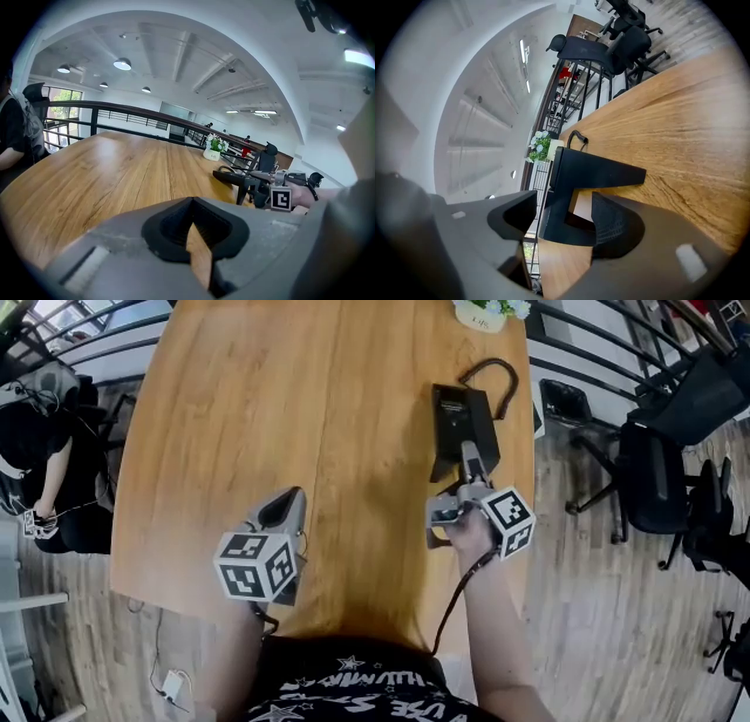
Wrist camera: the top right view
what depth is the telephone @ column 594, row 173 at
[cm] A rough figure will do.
about 8 cm
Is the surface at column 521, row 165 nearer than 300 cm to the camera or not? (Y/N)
N
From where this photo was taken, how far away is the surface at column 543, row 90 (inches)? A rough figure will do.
about 211 in
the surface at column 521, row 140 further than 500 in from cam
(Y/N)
N
